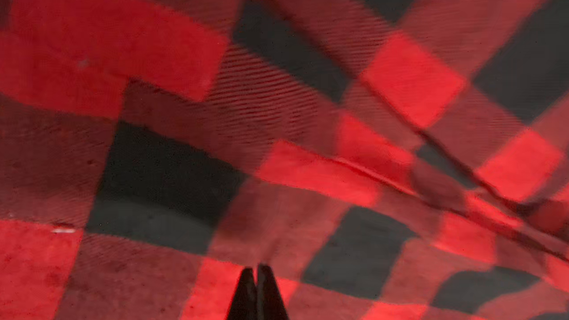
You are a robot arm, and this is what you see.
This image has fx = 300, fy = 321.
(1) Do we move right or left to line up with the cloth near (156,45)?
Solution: Left.
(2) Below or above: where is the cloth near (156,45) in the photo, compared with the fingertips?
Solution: Above.
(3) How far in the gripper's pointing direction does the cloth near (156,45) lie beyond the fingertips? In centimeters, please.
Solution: 1.9 centimeters.
